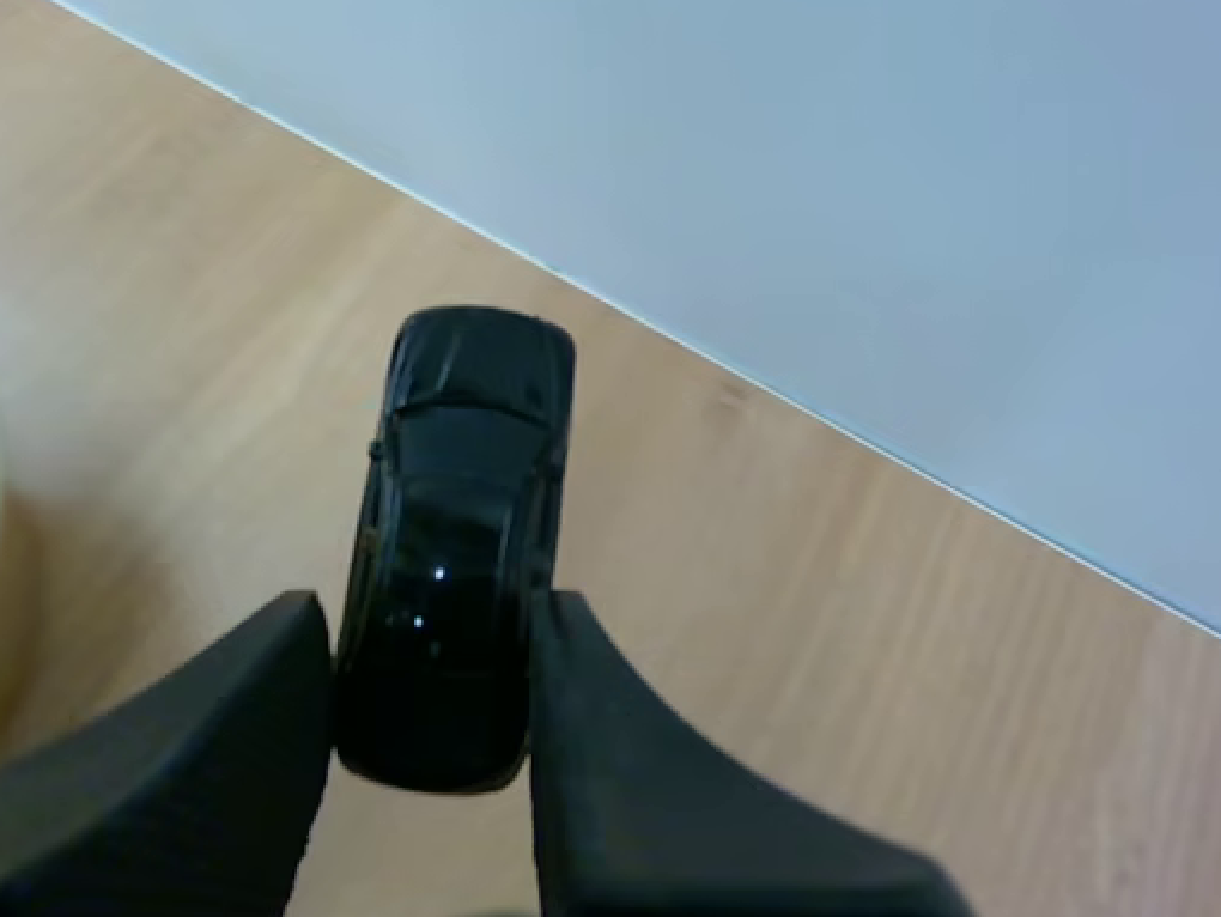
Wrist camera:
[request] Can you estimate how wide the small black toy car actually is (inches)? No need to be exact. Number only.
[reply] 1
